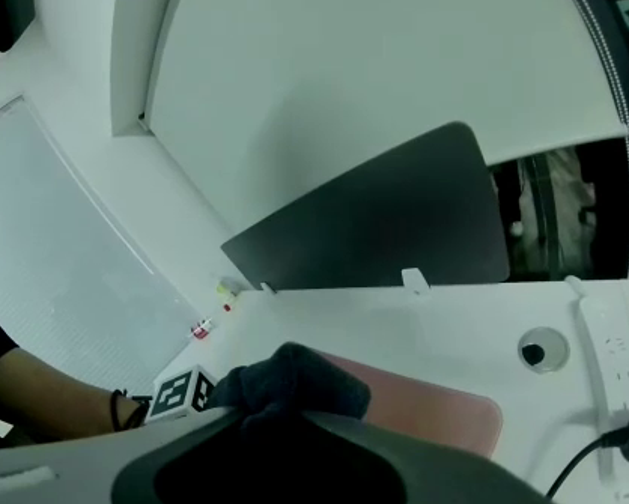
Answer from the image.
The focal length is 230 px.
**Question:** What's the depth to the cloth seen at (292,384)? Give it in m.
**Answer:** around 0.094 m

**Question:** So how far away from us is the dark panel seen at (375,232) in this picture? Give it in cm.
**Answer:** around 39.3 cm

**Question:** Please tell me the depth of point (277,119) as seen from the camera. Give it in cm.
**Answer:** around 54.5 cm

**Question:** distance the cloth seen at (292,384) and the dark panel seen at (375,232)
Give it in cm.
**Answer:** around 33.3 cm

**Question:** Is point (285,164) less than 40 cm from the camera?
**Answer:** no

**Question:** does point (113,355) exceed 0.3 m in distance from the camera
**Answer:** yes

